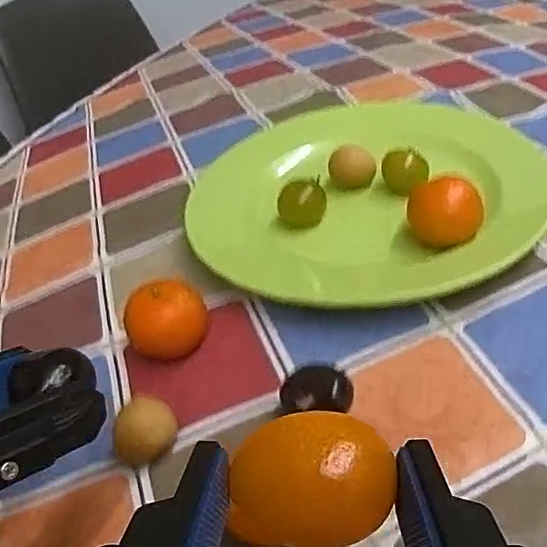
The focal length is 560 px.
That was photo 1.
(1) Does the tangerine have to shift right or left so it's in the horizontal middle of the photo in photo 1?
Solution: left
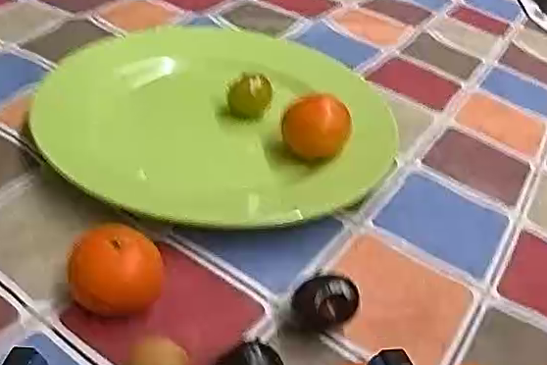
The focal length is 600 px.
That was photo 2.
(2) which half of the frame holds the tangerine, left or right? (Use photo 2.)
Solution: left
